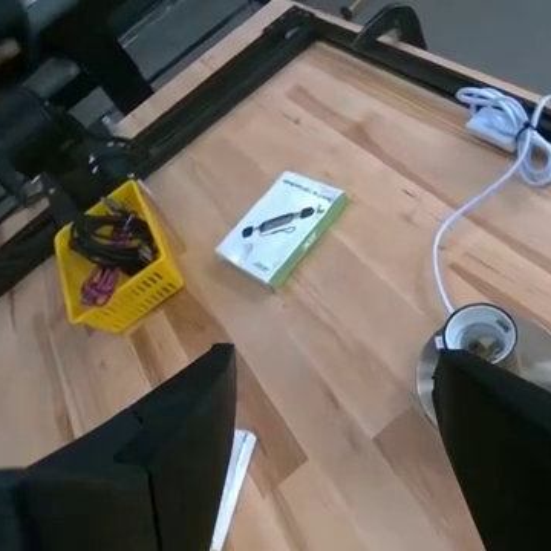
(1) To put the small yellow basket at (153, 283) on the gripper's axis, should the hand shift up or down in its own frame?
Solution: down
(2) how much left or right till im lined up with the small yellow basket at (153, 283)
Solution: 15.2 centimetres to the left
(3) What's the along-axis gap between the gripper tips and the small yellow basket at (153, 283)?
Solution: 36.5 centimetres
